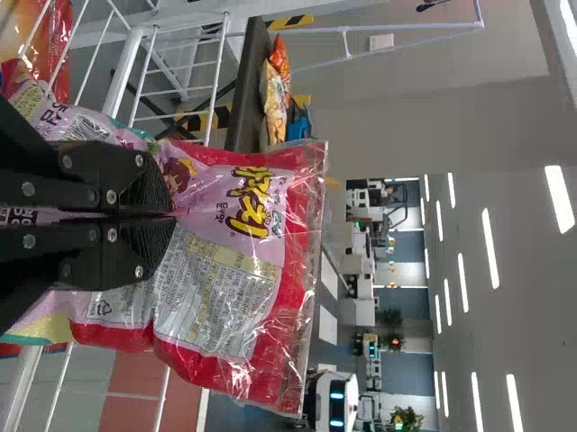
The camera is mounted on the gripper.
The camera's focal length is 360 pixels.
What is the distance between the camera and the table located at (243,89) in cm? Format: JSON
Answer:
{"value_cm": 111}
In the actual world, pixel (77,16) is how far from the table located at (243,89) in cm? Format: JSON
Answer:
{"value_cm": 84}
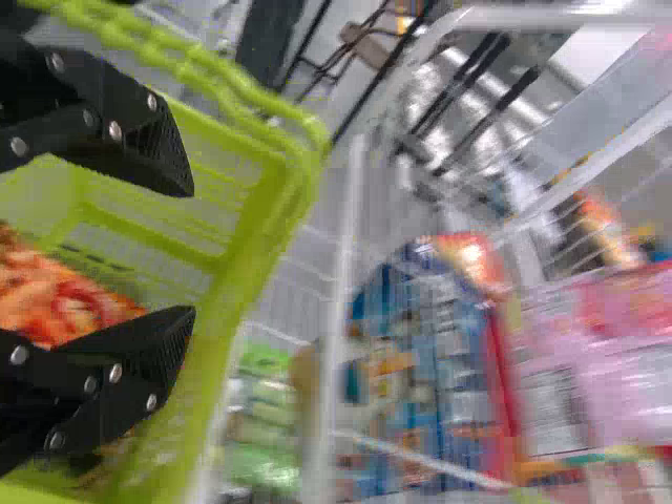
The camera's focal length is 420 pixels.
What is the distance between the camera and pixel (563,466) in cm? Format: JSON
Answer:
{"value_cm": 27}
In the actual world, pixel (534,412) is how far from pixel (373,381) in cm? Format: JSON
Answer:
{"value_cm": 19}
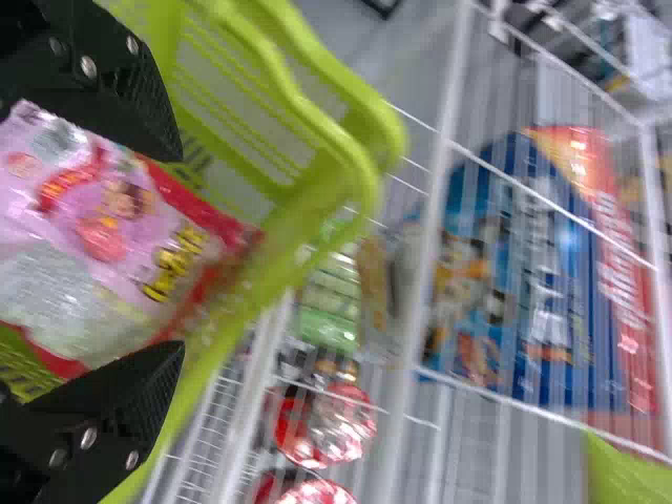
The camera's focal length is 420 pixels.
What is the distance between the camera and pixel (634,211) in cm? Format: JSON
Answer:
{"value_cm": 40}
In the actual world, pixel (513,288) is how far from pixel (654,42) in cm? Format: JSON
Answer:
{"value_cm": 195}
